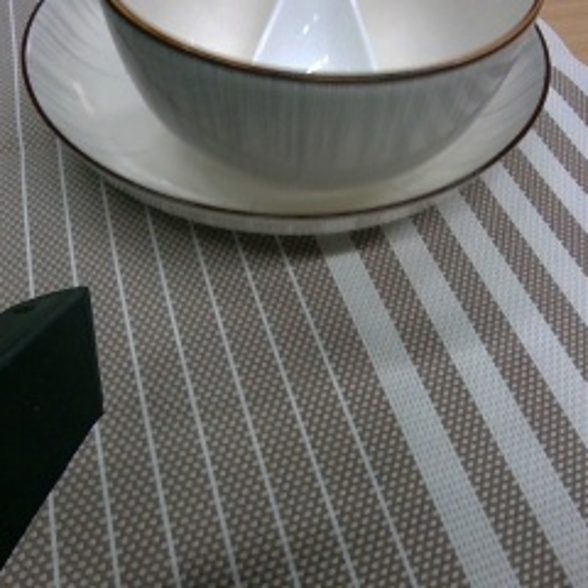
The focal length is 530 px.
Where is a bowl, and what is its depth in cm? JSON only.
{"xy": [324, 91], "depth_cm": 10.6}
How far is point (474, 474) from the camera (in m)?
0.135
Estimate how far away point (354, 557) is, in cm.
12.3
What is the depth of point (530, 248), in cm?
17.7
